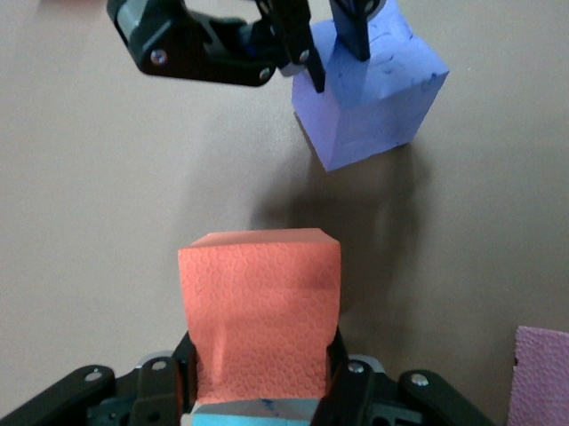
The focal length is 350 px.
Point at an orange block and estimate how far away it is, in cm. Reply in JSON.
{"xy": [261, 288], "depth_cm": 12.2}
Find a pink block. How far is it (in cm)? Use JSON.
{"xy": [540, 388], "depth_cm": 16.5}
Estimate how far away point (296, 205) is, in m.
0.225
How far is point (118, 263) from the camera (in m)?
0.229
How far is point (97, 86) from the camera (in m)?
0.266
